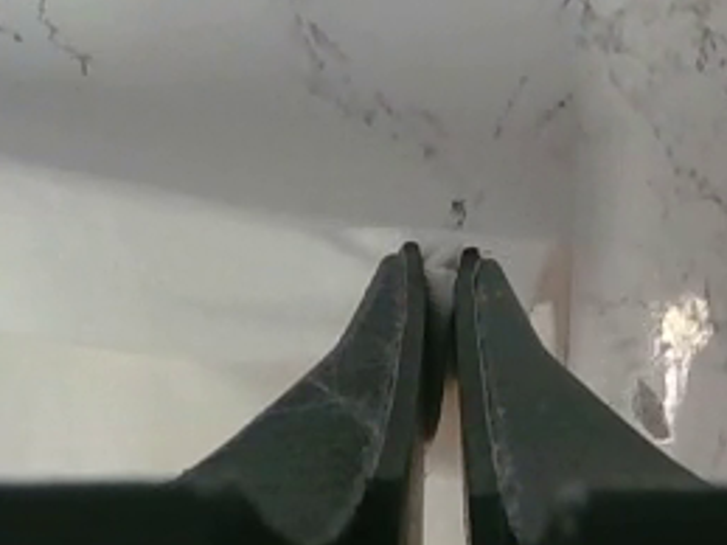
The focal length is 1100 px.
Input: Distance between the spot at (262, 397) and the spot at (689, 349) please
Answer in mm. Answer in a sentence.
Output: The direct distance between the spot at (262, 397) and the spot at (689, 349) works out to 88 mm.
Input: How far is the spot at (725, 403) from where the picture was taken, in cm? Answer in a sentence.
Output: From the viewpoint of this photo, the spot at (725, 403) is 22.0 cm away.
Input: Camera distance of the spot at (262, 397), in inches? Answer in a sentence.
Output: The depth of the spot at (262, 397) is 9.3 in.
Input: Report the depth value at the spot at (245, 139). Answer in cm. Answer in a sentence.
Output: The estimated depth of the spot at (245, 139) from the camera is 23.1 cm.
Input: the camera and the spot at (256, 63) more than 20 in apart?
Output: No.
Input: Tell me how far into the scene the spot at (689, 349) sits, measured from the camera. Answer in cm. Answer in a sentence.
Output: In camera coordinates, the spot at (689, 349) has a depth of 22.0 cm.
